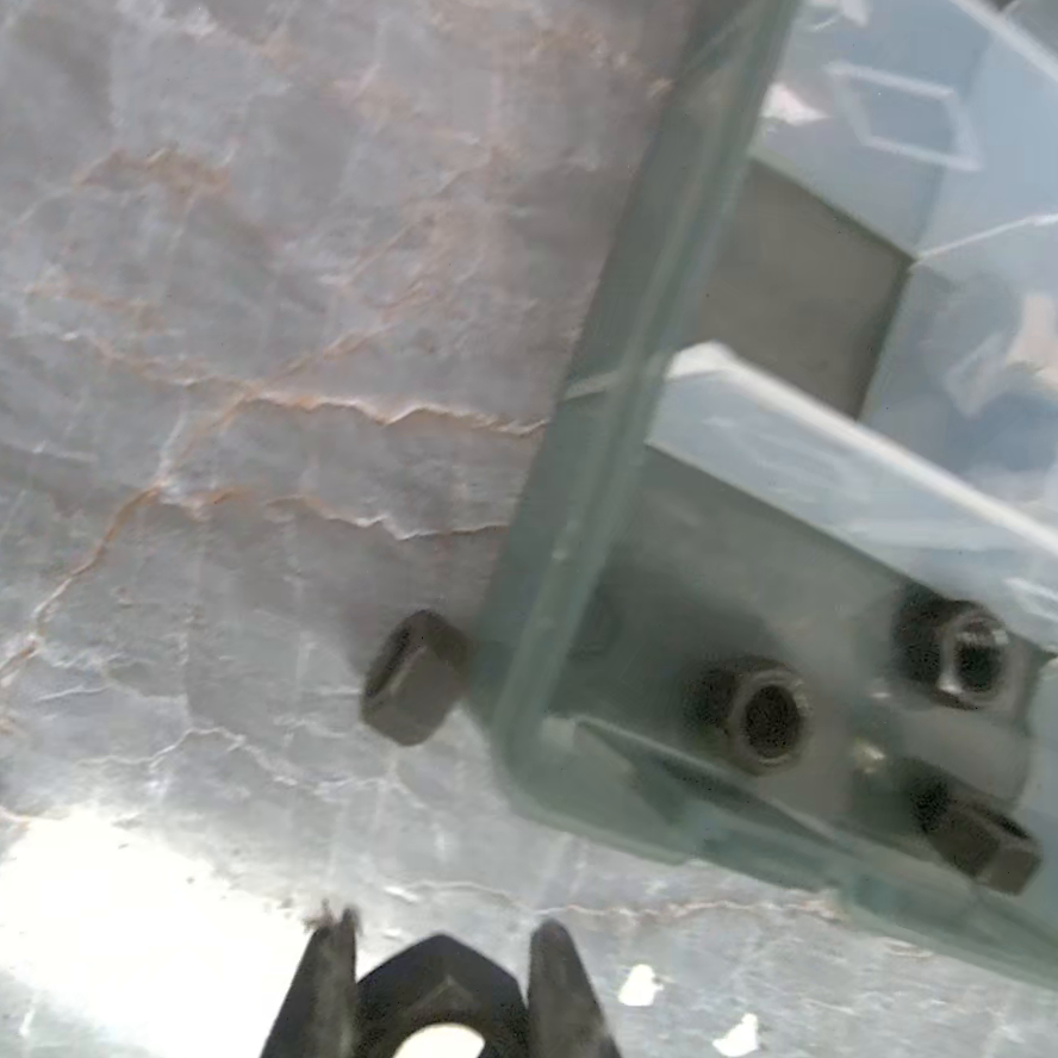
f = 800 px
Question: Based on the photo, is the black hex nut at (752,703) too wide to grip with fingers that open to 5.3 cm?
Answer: no

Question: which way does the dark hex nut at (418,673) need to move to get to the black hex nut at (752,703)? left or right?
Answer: right

